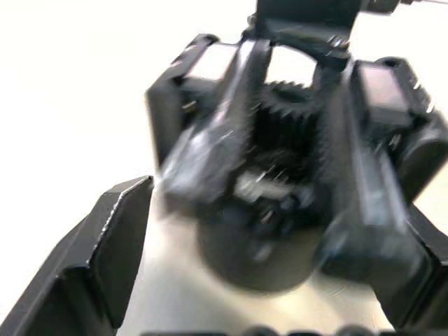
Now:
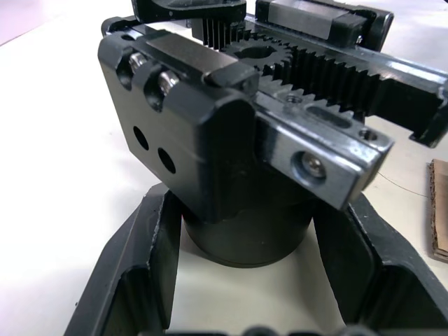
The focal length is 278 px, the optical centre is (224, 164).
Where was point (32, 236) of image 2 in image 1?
[58, 183]
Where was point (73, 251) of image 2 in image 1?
[78, 205]
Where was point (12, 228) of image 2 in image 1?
[50, 171]
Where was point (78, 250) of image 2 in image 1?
[82, 206]
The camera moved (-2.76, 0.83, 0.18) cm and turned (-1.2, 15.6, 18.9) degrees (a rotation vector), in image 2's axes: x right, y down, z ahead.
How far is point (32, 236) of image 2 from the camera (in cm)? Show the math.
In image 1: (58, 183)
Lens distortion: small
Corrected for the turn = (58, 183) rotated by (1.2, -15.6, -18.9) degrees = (-46, 260)
Shift in x = -46 − 32 = -78 px
Pixels from centre = -46 − 224 = -270 px
Depth = (focal length × move right − pixels from centre × move ahead) ÷ shift = (278 × (-2.76) − (-270) × 0.18) ÷ (-78) = (-767.28 − (-48.6)) ÷ (-78) = -718.68 ÷ (-78) = 9.2 cm
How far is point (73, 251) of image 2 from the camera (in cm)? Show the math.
In image 1: (78, 205)
Lens distortion: small
Corrected for the turn = (78, 205) rotated by (1.2, -15.6, -18.9) degrees = (-8, 275)
Shift in x = -8 − 73 = -81 px
Pixels from centre = -8 − 224 = -232 px
Depth = (focal length × move right − pixels from centre × move ahead) ÷ shift = (278 × (-2.76) − (-232) × 0.18) ÷ (-81) = (-767.28 − (-41.76)) ÷ (-81) = -725.52 ÷ (-81) = 9.0 cm
